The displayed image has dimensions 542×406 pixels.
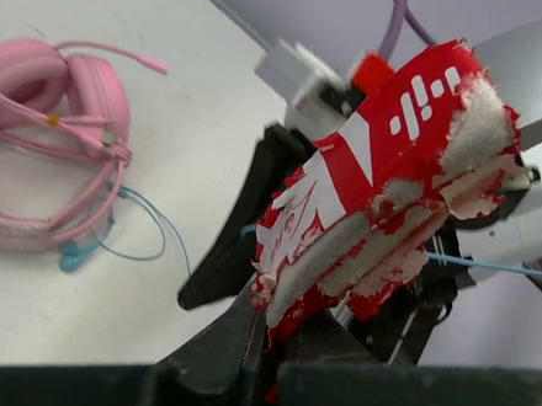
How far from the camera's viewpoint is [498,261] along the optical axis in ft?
1.633

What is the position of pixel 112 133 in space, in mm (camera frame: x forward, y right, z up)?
(498, -157, 69)

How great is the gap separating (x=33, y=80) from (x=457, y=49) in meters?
0.492

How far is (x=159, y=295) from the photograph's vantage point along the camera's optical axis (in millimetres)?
514

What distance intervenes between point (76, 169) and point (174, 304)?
0.604 ft

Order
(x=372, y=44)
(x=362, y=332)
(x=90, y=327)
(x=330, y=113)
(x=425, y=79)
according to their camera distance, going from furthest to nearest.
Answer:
(x=372, y=44) → (x=362, y=332) → (x=90, y=327) → (x=330, y=113) → (x=425, y=79)

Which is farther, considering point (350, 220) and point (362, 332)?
point (362, 332)

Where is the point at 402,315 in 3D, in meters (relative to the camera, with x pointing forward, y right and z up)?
(0.562, 0.157, -0.135)

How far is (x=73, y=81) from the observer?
0.500 metres

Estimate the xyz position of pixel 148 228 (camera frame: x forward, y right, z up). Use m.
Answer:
(0.549, -0.136, -0.029)

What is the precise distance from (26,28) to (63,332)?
38.1 cm

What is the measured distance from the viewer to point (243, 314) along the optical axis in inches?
4.22

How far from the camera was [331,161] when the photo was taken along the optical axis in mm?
89

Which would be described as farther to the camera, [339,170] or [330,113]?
[330,113]

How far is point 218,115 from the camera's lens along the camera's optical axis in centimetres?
68.1

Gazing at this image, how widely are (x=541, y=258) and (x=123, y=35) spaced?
596 millimetres

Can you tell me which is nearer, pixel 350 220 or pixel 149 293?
pixel 350 220

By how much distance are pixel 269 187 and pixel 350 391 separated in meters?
0.270

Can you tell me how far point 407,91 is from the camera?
78 mm

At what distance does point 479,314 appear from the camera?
2.315ft

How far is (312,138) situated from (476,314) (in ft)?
1.792

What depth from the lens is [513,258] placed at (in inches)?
19.40

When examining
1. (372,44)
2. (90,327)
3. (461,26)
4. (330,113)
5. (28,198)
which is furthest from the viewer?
(372,44)
